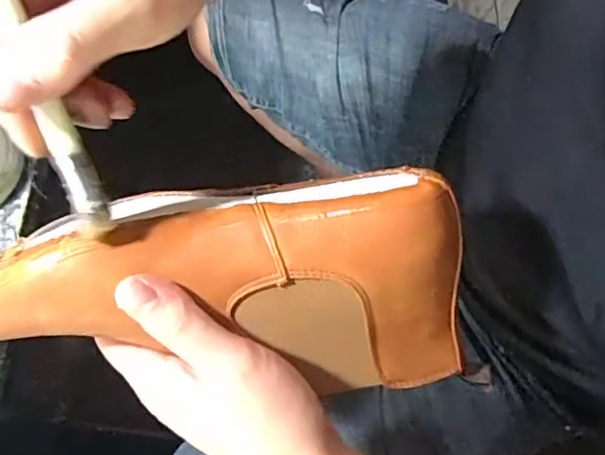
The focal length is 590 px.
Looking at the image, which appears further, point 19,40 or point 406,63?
point 406,63

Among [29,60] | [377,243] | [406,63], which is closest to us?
[29,60]

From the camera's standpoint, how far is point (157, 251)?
10.98 inches

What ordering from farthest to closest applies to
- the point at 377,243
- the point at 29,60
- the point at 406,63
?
the point at 406,63, the point at 377,243, the point at 29,60

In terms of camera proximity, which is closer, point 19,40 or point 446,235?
point 19,40

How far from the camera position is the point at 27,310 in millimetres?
281

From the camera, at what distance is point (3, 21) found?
208 mm

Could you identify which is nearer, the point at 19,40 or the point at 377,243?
the point at 19,40

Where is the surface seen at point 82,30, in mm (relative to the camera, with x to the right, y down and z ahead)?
(-80, -72, 209)

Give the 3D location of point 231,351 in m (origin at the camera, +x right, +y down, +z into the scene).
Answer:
(-0.032, 0.055, 0.270)

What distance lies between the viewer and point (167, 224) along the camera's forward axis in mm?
287

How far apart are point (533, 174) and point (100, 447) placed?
0.518 meters

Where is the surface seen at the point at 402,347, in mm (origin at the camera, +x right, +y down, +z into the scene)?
(54, 64, 325)

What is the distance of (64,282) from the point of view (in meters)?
0.273

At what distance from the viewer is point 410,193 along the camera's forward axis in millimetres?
296

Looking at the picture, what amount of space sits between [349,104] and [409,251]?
360 millimetres

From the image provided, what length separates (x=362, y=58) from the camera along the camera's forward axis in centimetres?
61.7

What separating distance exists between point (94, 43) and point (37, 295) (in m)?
0.127

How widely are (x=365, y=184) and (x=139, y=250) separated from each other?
131mm

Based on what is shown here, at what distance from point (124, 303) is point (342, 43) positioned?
0.443 metres

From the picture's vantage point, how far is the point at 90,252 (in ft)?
0.893

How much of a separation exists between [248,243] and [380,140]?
1.179 ft

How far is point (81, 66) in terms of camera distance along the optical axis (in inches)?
8.44
